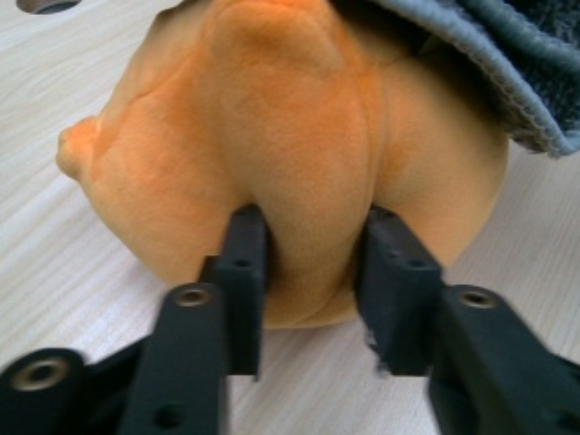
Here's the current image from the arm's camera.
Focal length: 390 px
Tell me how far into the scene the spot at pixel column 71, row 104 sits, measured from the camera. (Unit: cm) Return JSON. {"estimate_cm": 22.1}
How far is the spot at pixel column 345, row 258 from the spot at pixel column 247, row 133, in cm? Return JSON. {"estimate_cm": 3.8}
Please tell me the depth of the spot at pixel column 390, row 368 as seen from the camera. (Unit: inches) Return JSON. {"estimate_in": 3.2}
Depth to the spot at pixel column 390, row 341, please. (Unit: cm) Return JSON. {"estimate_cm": 8.0}
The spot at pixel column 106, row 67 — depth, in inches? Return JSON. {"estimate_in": 9.5}
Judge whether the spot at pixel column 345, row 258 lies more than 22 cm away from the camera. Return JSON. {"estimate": false}
